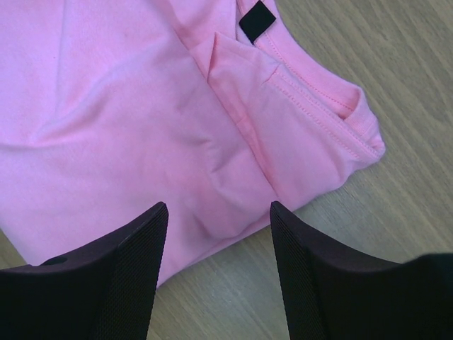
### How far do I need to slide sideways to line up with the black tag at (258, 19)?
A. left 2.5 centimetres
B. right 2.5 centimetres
B. right 2.5 centimetres

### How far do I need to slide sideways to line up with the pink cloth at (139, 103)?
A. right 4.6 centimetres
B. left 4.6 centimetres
B. left 4.6 centimetres

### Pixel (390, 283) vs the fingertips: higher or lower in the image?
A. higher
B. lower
B. lower

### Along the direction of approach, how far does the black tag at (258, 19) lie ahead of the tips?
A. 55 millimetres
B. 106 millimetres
B. 106 millimetres

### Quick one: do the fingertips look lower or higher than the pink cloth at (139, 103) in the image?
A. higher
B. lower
B. lower

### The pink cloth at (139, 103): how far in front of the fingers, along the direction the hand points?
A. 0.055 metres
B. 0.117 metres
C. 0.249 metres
A. 0.055 metres

